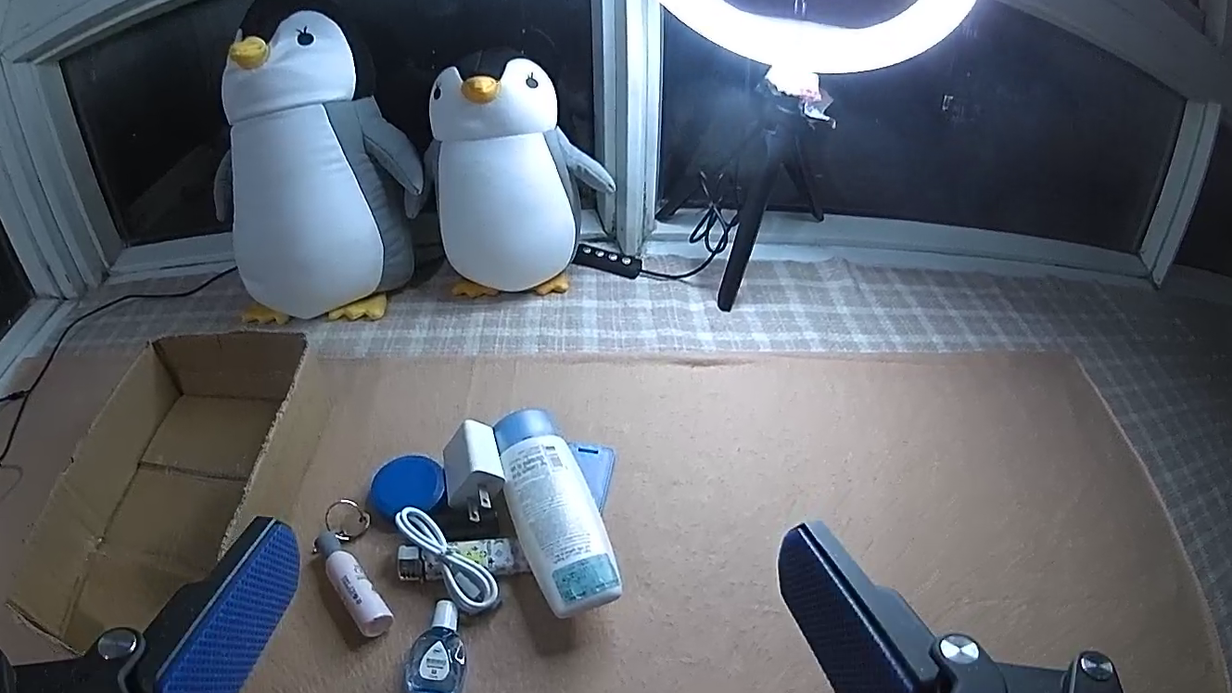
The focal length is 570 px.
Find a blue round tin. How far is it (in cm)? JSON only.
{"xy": [405, 485], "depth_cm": 34.9}
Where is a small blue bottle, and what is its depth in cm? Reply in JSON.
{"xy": [433, 671], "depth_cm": 25.2}
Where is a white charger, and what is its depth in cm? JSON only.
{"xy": [475, 462], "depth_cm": 32.8}
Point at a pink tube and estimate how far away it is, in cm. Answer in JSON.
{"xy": [354, 583], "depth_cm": 29.0}
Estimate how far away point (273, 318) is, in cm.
51.1
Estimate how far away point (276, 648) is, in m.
0.276
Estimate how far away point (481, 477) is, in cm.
32.6
